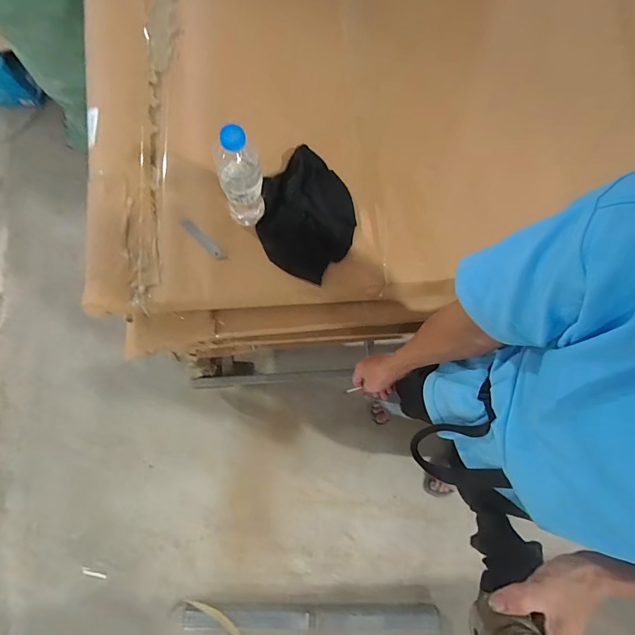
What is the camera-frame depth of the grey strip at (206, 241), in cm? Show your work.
Edge pixels: (182, 219), (224, 259)
Actual span parallel to the image plane ≈ 10.2 cm
Span in pixels = sqrt((224 - 182)^2 + (259 - 219)^2) = 58 px
Focal length ≈ 380 px
Depth = focal length * actual span / span in pixels = 380 * 10.2 / 58 = 66.8 cm
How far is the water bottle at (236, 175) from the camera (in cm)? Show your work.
Edge pixels: (228, 123), (252, 227)
Actual span parallel to the image plane ≈ 16.3 cm
Span in pixels = sqrt((252 - 228)^2 + (227 - 123)^2) = 107 px
Depth = focal length * actual span / span in pixels = 380 * 16.3 / 107 = 57.9 cm
